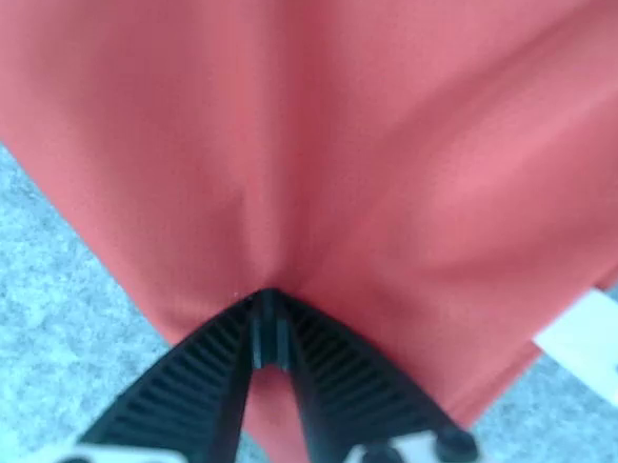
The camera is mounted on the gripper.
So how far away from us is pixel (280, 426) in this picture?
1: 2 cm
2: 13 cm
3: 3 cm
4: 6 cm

2

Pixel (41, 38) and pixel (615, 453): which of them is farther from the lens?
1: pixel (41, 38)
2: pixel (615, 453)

2

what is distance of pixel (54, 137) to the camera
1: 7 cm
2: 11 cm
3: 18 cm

2

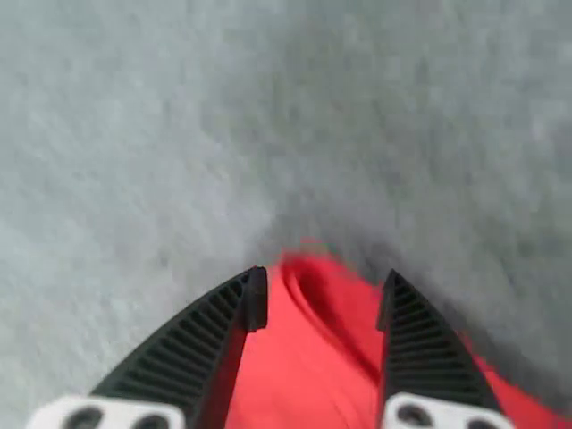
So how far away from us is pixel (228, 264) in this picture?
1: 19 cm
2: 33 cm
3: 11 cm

1

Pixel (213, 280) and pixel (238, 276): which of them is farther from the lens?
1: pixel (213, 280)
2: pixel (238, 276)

1

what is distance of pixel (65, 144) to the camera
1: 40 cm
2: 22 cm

2

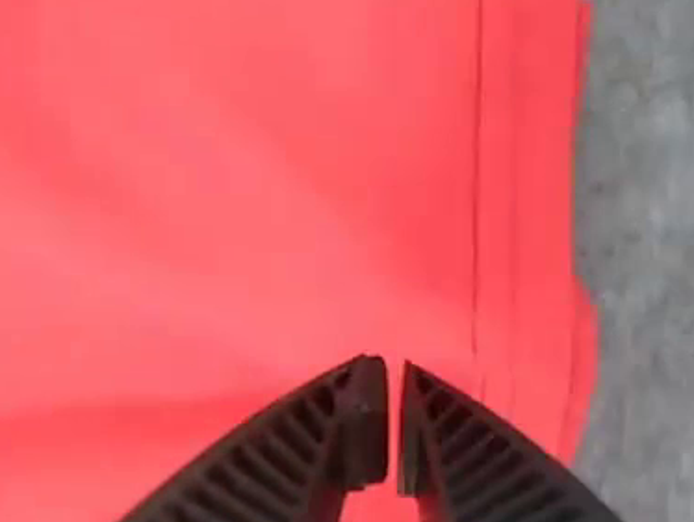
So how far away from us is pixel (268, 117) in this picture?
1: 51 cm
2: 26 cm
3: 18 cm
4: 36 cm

3

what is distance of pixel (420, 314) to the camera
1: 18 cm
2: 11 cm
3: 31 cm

1

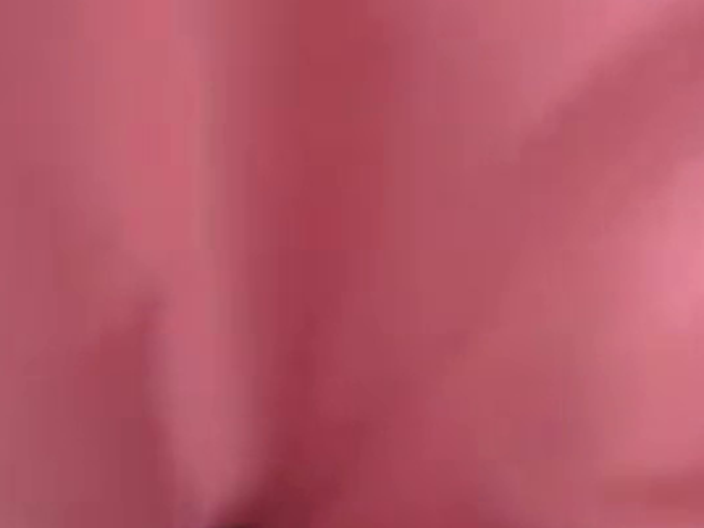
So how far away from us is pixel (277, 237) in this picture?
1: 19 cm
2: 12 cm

2

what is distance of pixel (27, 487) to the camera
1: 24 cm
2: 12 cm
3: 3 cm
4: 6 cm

2

